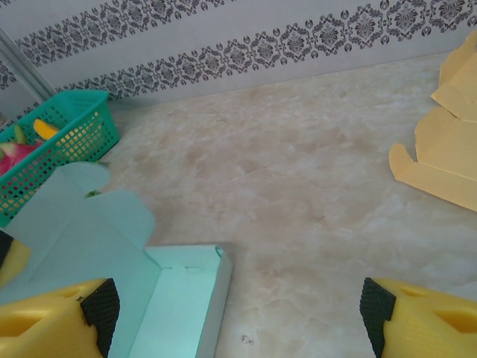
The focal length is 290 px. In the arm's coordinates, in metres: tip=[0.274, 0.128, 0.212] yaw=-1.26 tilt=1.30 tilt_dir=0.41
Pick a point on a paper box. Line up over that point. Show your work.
Paper box: pixel (82, 239)
Going straight down, the gripper lands: below the picture
Error right in the picture ≈ -0.183 m
Error up in the picture ≈ 0.122 m
Picture right, in the arm's axes = (cos(yaw), sin(yaw)) = (cos(-1.26), sin(-1.26)) = (0.306, -0.952)
Picture up, in the arm's axes = (-sin(yaw), cos(yaw)) = (0.952, 0.306)
Move = error right * picture right + error up * picture up = -0.183 * (0.306, -0.952) + 0.122 * (0.952, 0.306) = (0.060, 0.212) m
Target = tip + move = (0.274, 0.128) + (0.060, 0.212) = (0.334, 0.340) m
Distance to move = sqrt(0.060^2 + 0.212^2) = 0.220 m
Lined up to begin with (within 0.02 m)? 0.220 >= 0.02, so no
